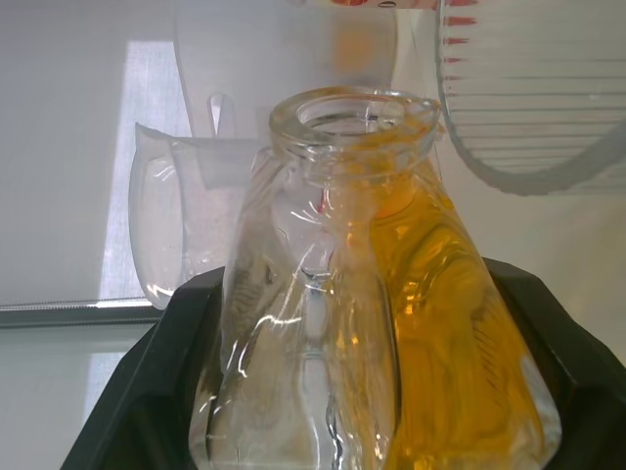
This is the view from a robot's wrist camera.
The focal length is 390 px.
[request] Is point (x=507, y=297) farther from the camera than point (x=400, y=49)?
[reply] no
[request] What is the distance between the camera and point (x=508, y=303)?
[reply] 2.8 in
[request] What's the depth of point (x=196, y=382) in this frame?
[reply] 2.5 in
[request] From where this photo was taken, how far away is point (x=556, y=380)?
[reply] 2.4 in
[request] Estimate how far from the lens point (x=162, y=328) is.
[reply] 2.6 in
[request] Is point (x=200, y=280) out past 7 in from the camera?
[reply] no
[request] Based on this photo, what's the distance between point (x=556, y=380) and point (x=508, y=303)?
[reply] 0.6 in
